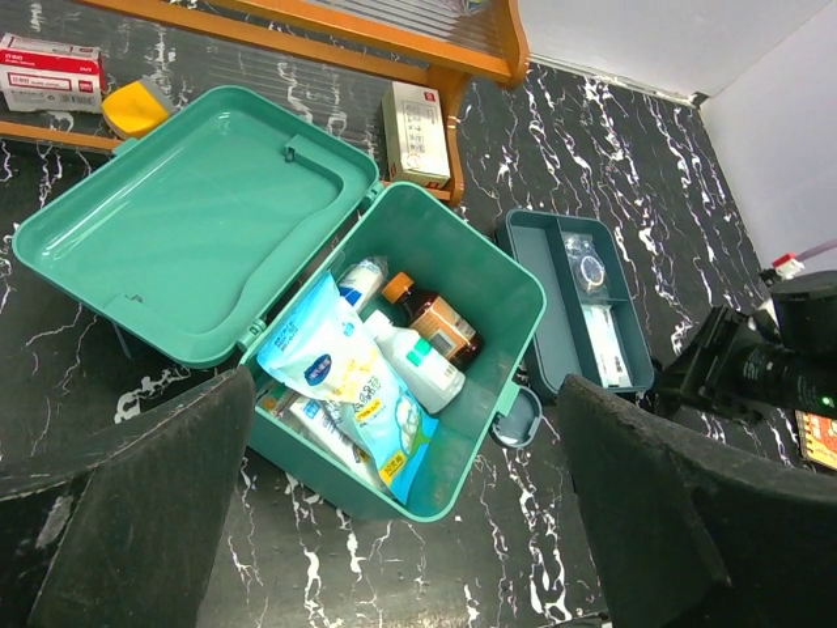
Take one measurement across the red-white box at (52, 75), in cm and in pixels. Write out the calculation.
Actual size: about 5.6 cm
Edge pixels: (51, 110), (53, 42)
Size in pixels = sqrt((53 - 51)^2 + (110 - 42)^2) = 68 px
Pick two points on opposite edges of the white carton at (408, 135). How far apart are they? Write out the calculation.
Actual size: about 6.2 cm
Edge pixels: (386, 139), (443, 130)
Size in pixels = sqrt((443 - 386)^2 + (139 - 130)^2) = 58 px
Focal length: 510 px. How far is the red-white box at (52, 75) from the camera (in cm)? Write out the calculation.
Distance from the camera = focal length * actual size / size in pixels = 510 * 5.6 / 68 = 42.0 cm
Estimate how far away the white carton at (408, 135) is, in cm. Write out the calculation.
Distance from the camera = focal length * actual size / size in pixels = 510 * 6.2 / 58 = 54.5 cm
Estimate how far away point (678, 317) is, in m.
0.66
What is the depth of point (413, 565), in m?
0.41
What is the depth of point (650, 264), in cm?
67.9
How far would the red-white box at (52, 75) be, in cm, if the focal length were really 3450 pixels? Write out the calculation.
Distance from the camera = focal length * actual size / size in pixels = 3450 * 5.6 / 68 = 284.1 cm
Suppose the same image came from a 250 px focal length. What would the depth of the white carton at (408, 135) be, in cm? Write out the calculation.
Distance from the camera = focal length * actual size / size in pixels = 250 * 6.2 / 58 = 26.7 cm
